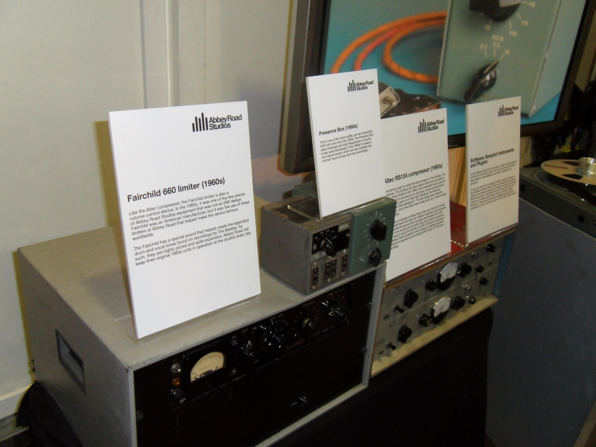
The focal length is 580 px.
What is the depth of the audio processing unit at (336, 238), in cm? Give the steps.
Opposite edges: (259, 242), (392, 242)
Physical size ≈ 22.8 cm
Size in the image = 392 − 259 = 133 px
Distance from the camera = focal length × physical size ÷ size in the image = 580 × 22.8 ÷ 133 = 99.4 cm
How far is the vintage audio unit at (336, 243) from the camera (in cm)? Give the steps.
Opposite edges: (260, 241), (392, 241)
Physical size ≈ 22.8 cm
Size in the image = 392 − 260 = 132 px
Distance from the camera = focal length × physical size ÷ size in the image = 580 × 22.8 ÷ 132 = 100.2 cm
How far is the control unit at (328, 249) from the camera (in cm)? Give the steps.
Opposite edges: (260, 241), (392, 241)
Physical size ≈ 22.7 cm
Size in the image = 392 − 260 = 132 px
Distance from the camera = focal length × physical size ÷ size in the image = 580 × 22.7 ÷ 132 = 99.7 cm
